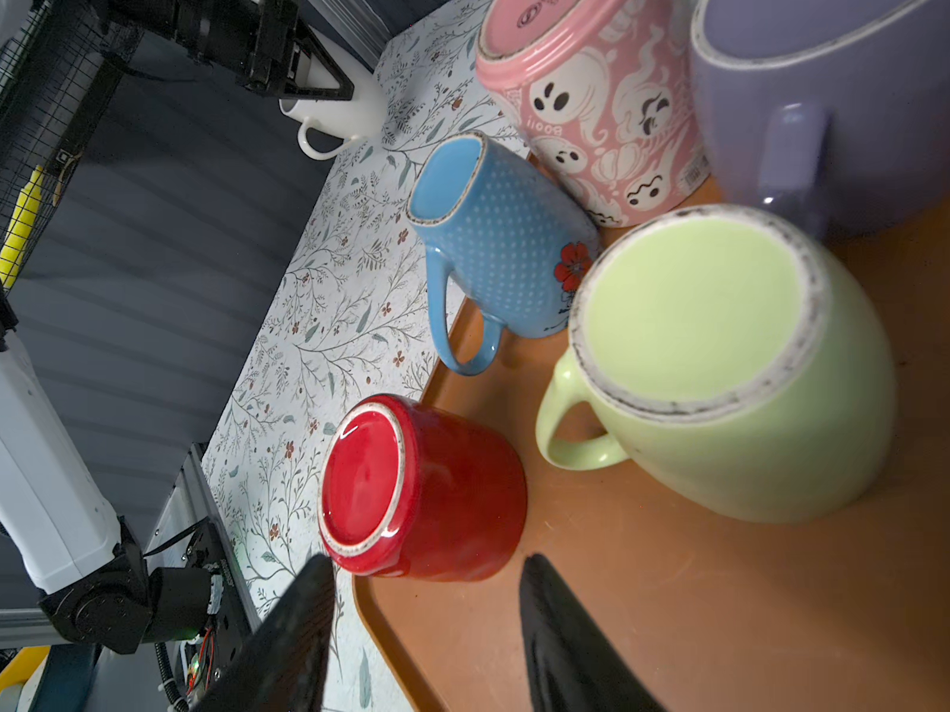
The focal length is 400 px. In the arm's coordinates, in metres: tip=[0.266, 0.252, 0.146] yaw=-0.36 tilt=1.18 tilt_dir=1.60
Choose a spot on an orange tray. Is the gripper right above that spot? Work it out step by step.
Orange tray: pixel (858, 609)
Spot straight below the gripper: (625, 591)
Gap right in the image ~ 0.073 m
Gap up in the image ~ -0.007 m
Image right, in the arm's axes = (cos(yaw), sin(yaw)) = (cos(-0.36), sin(-0.36)) = (0.936, -0.352)
Image up, in the arm's axes = (-sin(yaw), cos(yaw)) = (0.352, 0.936)
Move = gap right * image right + gap up * image up = 0.073 * (0.936, -0.352) + (-0.007) * (0.352, 0.936) = (0.066, -0.032) m
New position = tip + move = (0.266, 0.252) + (0.066, -0.032) = (0.332, 0.220) m
Length of the move = sqrt(0.066**2 + (-0.032)**2) = 0.073 m
Lined up (within 0.02 m)? 0.073 >= 0.02, so no
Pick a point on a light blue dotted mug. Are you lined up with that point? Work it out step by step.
Light blue dotted mug: pixel (509, 235)
Spot straight below the gripper: (625, 591)
Gap right in the image ~ 0.010 m, after correcting for the viewing angle (in raw pixels, the point is left of the landing spot)
Gap up in the image ~ 0.142 m
Image right, in the arm's axes = (cos(yaw), sin(yaw)) = (cos(-0.36), sin(-0.36)) = (0.936, -0.352)
Image up, in the arm's axes = (-sin(yaw), cos(yaw)) = (0.352, 0.936)
Move = gap right * image right + gap up * image up = 0.010 * (0.936, -0.352) + 0.142 * (0.352, 0.936) = (0.059, 0.129) m
New position = tip + move = (0.266, 0.252) + (0.059, 0.129) = (0.325, 0.381) m
Length of the move = sqrt(0.059**2 + 0.129**2) = 0.142 m
Lined up (within 0.02 m)? 0.142 >= 0.02, so no
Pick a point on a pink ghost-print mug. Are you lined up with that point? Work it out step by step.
Pink ghost-print mug: pixel (580, 65)
Spot straight below the gripper: (625, 591)
Gap right in the image ~ 0.066 m, after correcting for the viewing angle (in raw pixels, the point is left of the landing spot)
Gap up in the image ~ 0.168 m
Image right, in the arm's axes = (cos(yaw), sin(yaw)) = (cos(-0.36), sin(-0.36)) = (0.936, -0.352)
Image up, in the arm's axes = (-sin(yaw), cos(yaw)) = (0.352, 0.936)
Move = gap right * image right + gap up * image up = 0.066 * (0.936, -0.352) + 0.168 * (0.352, 0.936) = (0.121, 0.134) m
New position = tip + move = (0.266, 0.252) + (0.121, 0.134) = (0.387, 0.386) m
Length of the move = sqrt(0.121**2 + 0.134**2) = 0.181 m
Lined up (within 0.02 m)? 0.181 >= 0.02, so no
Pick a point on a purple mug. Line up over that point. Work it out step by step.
Purple mug: pixel (849, 97)
Spot straight below the gripper: (625, 591)
Gap right in the image ~ 0.124 m
Gap up in the image ~ 0.115 m
Image right, in the arm's axes = (cos(yaw), sin(yaw)) = (cos(-0.36), sin(-0.36)) = (0.936, -0.352)
Image up, in the arm's axes = (-sin(yaw), cos(yaw)) = (0.352, 0.936)
Move = gap right * image right + gap up * image up = 0.124 * (0.936, -0.352) + 0.115 * (0.352, 0.936) = (0.157, 0.064) m
New position = tip + move = (0.266, 0.252) + (0.157, 0.064) = (0.423, 0.316) m
Length of the move = sqrt(0.157**2 + 0.064**2) = 0.170 m
Lined up already (within 0.02 m)? 0.170 >= 0.02, so no
